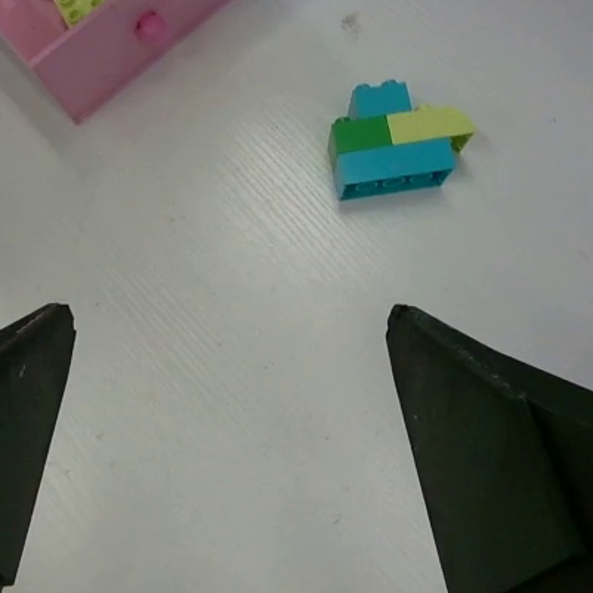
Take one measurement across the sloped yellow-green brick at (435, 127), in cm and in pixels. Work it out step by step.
Real size ≈ 4.8 cm
Edges: (387, 122), (474, 132)
Apparent size = √((474 - 387)² + (132 - 122)²) = 88 px
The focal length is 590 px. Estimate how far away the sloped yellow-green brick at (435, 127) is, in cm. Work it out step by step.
Depth = focal length · real size / apparent size = 590 · 4.8 / 88 = 32.2 cm
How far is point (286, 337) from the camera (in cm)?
33.9
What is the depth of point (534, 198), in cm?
34.6
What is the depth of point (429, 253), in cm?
34.3
